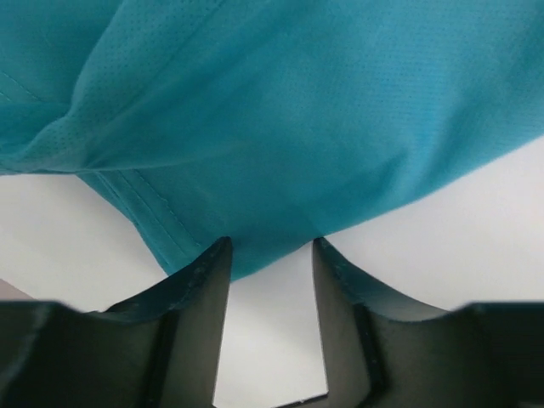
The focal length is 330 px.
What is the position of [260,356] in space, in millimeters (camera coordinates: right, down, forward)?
(-10, 99, 218)

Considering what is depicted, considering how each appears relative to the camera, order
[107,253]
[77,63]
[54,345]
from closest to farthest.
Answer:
[54,345], [77,63], [107,253]

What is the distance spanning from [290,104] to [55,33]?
0.266 feet

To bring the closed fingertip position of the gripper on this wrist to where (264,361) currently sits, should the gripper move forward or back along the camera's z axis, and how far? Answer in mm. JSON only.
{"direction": "forward", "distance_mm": 72}

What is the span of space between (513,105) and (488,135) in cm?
1.1

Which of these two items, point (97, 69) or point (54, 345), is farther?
point (97, 69)

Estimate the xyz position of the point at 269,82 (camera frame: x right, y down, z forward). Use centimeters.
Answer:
(-0.2, -4.0, 10.8)

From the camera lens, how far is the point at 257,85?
10.9cm

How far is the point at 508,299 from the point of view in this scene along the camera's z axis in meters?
0.16

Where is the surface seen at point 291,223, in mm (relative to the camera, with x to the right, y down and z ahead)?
(7, 7, 143)

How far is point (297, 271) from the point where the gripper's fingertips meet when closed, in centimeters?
2.8

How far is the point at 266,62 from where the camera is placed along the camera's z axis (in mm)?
105

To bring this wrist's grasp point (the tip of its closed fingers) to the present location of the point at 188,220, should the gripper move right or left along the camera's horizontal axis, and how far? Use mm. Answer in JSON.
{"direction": "left", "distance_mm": 37}

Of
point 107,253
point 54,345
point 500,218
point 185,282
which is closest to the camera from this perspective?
point 54,345

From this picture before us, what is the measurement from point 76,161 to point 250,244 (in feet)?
0.25

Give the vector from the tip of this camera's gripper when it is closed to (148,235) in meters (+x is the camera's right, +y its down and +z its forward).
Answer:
(-0.056, -0.005, 0.002)

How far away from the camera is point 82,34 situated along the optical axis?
10.8cm

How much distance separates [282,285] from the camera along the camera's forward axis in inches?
6.93

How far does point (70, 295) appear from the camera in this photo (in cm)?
20.2

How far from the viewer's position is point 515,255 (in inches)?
5.84

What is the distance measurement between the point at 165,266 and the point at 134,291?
0.05 meters

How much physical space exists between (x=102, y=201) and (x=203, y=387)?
0.11 m

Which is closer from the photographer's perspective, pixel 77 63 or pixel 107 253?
pixel 77 63

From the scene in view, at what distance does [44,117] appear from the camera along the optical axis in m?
0.12

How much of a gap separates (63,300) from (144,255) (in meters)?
0.08

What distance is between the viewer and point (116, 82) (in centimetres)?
10.3

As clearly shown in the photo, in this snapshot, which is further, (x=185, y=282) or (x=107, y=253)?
(x=107, y=253)
